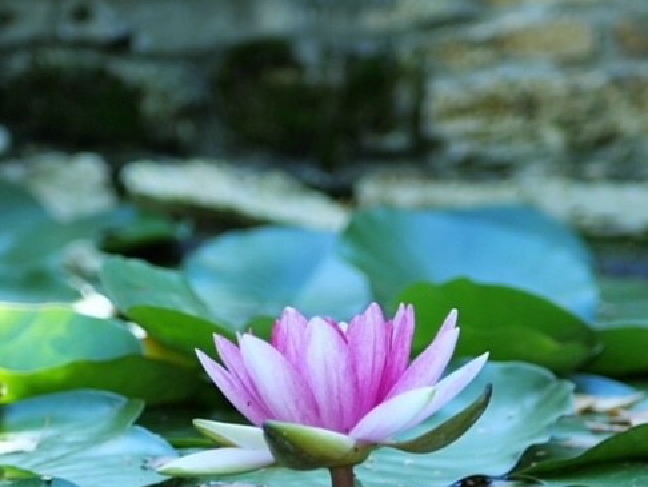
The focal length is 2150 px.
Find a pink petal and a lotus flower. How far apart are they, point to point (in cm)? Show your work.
Pink petal: pixel (218, 463), depth: about 78.8 cm
Lotus flower: pixel (331, 396), depth: about 78.8 cm
Offset in the image plane: about 4.8 cm
Depth offset = 78.8 - 78.8 = 0.0 cm
Distance = sqrt(offset in the image plane^2 + depth offset^2) = sqrt(4.8^2 + 0.0^2) = 4.8 cm
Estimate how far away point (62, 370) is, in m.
0.986
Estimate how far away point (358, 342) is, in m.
0.791
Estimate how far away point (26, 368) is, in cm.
102.7
